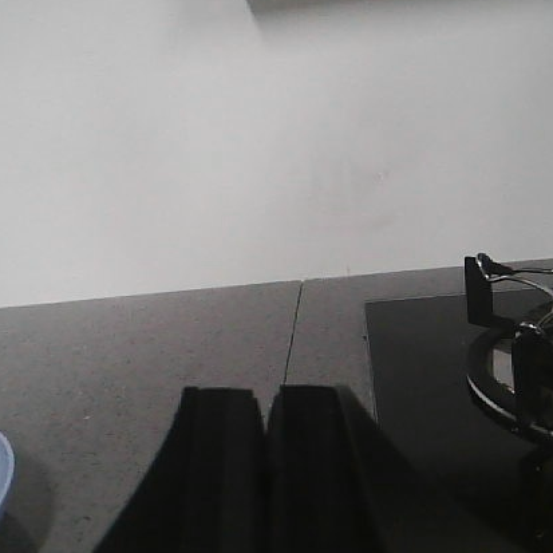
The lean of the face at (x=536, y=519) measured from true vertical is 88°.
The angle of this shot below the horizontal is 16°.
